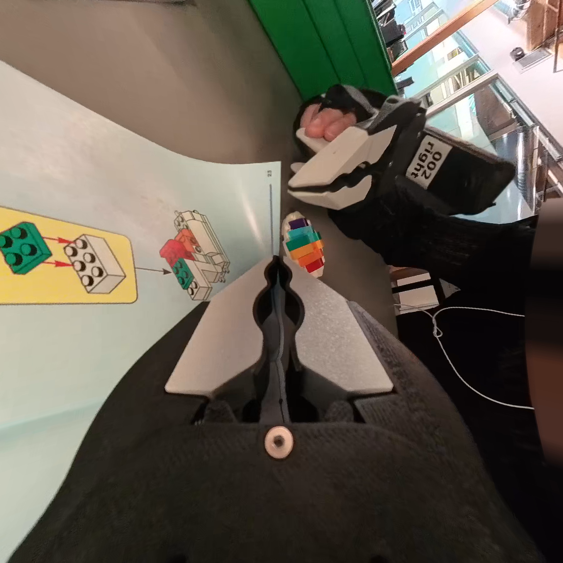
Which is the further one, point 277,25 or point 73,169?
point 277,25

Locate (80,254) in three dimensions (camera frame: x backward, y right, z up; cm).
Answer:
(-8.5, -7.3, 1.0)

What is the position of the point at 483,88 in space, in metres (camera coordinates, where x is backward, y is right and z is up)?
(-4.867, 4.172, 3.985)

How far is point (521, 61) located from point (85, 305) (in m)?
7.402

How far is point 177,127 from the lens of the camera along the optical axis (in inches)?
5.56

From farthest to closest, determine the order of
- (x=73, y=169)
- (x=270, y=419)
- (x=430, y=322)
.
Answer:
(x=430, y=322) > (x=270, y=419) > (x=73, y=169)

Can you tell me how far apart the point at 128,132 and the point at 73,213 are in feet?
0.180

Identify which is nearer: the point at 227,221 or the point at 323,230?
the point at 227,221

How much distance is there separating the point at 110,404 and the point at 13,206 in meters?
0.071

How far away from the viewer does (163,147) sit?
129 mm

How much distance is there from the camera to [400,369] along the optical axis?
2.75 inches

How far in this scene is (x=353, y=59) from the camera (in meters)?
0.271

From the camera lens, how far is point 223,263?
13.5 cm

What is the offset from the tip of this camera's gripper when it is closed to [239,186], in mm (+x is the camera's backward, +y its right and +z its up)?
(-3, -28, 47)

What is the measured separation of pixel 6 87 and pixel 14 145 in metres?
0.023

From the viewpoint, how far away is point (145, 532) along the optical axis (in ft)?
0.128

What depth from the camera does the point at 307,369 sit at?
0.228 ft

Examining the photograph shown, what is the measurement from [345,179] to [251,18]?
0.229m

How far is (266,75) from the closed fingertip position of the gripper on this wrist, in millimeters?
232

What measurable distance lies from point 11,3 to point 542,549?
51.0cm

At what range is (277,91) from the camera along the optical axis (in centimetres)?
26.7

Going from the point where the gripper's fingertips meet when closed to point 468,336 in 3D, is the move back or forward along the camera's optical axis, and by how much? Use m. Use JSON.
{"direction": "forward", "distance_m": 0.182}

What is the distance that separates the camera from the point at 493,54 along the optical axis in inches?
186.54

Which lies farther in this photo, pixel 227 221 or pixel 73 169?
pixel 227 221

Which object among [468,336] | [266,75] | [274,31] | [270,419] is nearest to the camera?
[270,419]

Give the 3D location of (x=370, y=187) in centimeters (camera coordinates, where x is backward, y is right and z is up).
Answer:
(-21.8, 8.2, 8.7)

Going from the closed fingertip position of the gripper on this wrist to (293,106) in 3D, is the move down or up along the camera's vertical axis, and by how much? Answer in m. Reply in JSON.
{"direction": "up", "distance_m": 0.200}
